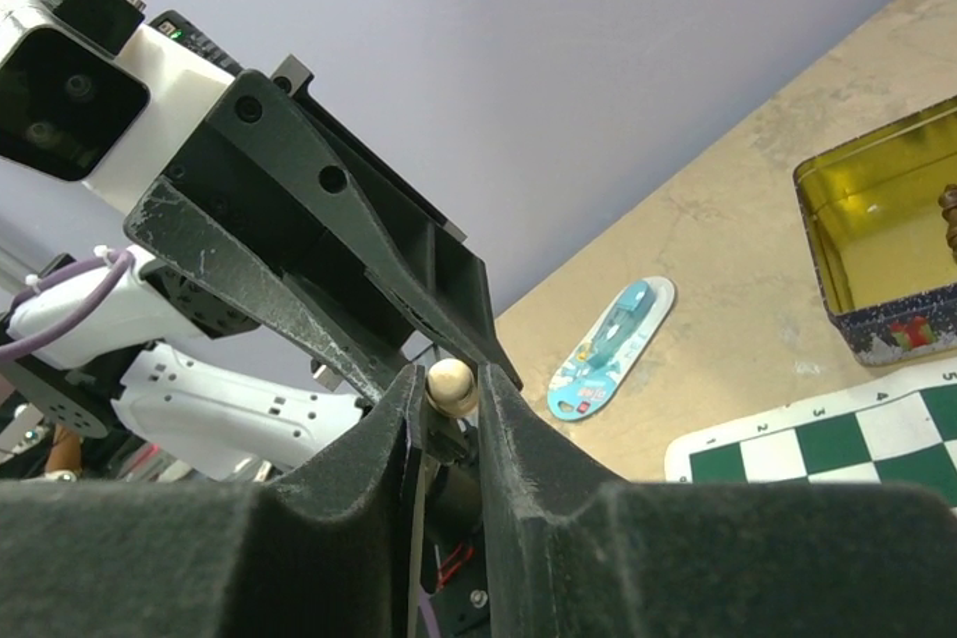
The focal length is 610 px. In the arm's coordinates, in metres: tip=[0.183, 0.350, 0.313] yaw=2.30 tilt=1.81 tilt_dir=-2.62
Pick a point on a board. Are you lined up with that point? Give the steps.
Board: at (932, 428)
Spot straight below the gripper: (458, 380)
Error right in the picture ≈ 0.113 m
Error up in the picture ≈ 0.134 m, ignoring height (the point only appears below the landing spot because of the viewpoint)
Picture right, in the arm's axes = (cos(yaw), sin(yaw)) = (cos(2.30), sin(2.30)) = (-0.666, 0.746)
Picture up, in the arm's axes = (-sin(yaw), cos(yaw)) = (-0.746, -0.666)
Move = error right × picture right + error up × picture up = 0.113 × (-0.666, 0.746) + 0.134 × (-0.746, -0.666) = (-0.175, -0.005) m
Goal = tip + move = (0.183, 0.350) + (-0.175, -0.005) = (0.008, 0.345) m
Length of the move = √((-0.175)² + (-0.005)²) = 0.175 m
Lined up (within 0.02 m)? 0.175 ≥ 0.02, so no
